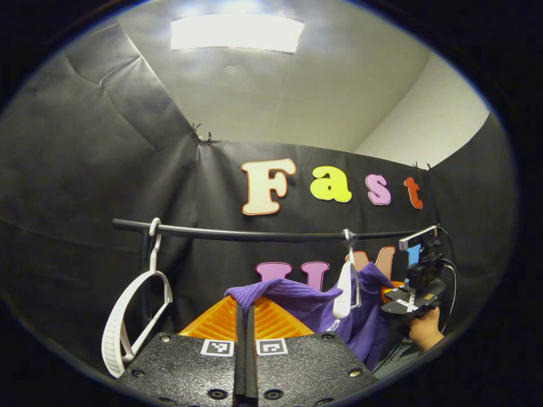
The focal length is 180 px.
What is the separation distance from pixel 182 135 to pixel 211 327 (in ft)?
2.69

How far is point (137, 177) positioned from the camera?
0.39 meters

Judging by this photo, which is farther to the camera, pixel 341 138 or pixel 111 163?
pixel 341 138

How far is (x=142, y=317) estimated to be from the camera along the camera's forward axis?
0.501ft

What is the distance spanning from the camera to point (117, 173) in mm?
311

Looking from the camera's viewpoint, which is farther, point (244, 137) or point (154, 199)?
point (244, 137)

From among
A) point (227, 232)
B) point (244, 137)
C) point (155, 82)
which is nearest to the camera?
point (227, 232)

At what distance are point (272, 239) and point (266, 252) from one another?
433mm

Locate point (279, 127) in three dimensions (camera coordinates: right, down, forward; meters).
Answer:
(0.122, -1.019, 1.972)

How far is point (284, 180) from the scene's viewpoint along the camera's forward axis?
2.747 feet

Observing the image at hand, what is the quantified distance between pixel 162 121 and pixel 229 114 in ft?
4.85

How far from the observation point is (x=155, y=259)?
0.20 metres

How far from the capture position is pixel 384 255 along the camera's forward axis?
0.72 metres

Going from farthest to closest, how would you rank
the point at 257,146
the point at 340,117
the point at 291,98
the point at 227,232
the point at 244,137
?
the point at 244,137, the point at 340,117, the point at 291,98, the point at 257,146, the point at 227,232

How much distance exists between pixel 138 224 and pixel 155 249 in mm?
47

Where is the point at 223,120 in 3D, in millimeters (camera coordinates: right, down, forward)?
(-518, -1090, 1811)

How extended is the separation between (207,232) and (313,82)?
6.174 feet

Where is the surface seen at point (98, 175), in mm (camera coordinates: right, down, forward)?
(-358, -73, 246)

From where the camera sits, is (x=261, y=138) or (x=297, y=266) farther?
(x=261, y=138)

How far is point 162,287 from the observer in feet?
1.50

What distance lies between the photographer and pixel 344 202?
82.9 cm

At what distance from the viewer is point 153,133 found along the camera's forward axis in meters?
0.46

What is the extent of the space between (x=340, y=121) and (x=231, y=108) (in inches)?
50.39
